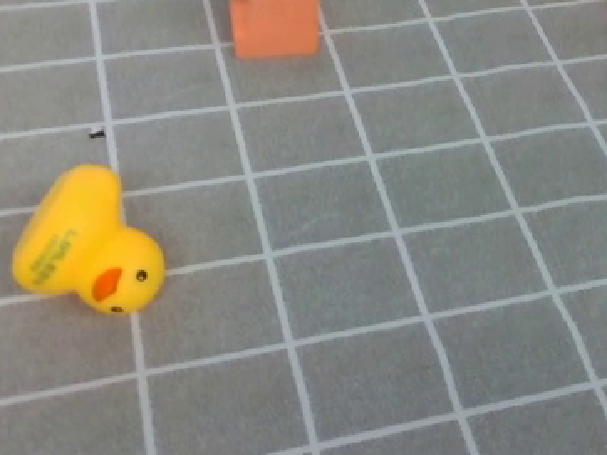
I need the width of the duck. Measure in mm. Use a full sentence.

To grasp the duck, the gripper must open about 45 millimeters.

